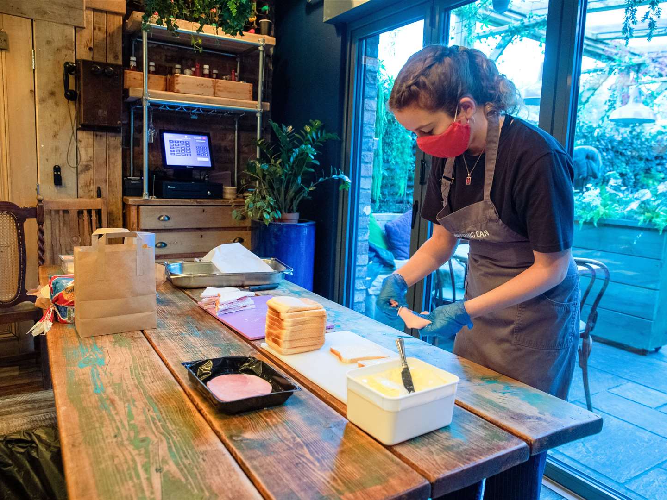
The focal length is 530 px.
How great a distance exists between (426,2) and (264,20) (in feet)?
5.11

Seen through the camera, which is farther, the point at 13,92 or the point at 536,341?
the point at 13,92

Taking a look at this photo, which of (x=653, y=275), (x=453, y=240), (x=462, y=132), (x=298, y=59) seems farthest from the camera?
(x=298, y=59)

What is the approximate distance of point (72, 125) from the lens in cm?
372

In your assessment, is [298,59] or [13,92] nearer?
[13,92]

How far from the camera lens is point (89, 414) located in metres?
1.02

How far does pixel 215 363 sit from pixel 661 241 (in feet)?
5.86

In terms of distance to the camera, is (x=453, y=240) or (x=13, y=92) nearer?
(x=453, y=240)

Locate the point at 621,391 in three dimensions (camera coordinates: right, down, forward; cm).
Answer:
(130, 64, 238)

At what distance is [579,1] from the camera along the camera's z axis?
6.93 feet

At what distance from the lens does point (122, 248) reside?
1435 mm

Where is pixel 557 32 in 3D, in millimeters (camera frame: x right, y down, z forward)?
(928, -901, 2192)

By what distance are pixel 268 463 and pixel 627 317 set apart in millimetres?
1905

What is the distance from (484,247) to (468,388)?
471mm

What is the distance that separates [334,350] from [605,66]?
1657 mm

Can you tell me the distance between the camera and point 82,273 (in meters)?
1.39

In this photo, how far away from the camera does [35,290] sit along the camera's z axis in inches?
74.3

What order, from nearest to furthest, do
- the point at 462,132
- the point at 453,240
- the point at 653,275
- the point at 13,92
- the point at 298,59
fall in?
the point at 462,132 < the point at 453,240 < the point at 653,275 < the point at 13,92 < the point at 298,59

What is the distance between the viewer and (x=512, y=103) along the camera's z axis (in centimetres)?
138

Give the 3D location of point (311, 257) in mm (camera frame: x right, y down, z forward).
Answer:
(-155, 54, 3779)

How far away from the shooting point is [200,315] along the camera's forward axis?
5.68ft

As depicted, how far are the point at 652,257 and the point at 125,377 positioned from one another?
1.97 metres

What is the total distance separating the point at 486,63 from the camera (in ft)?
4.45
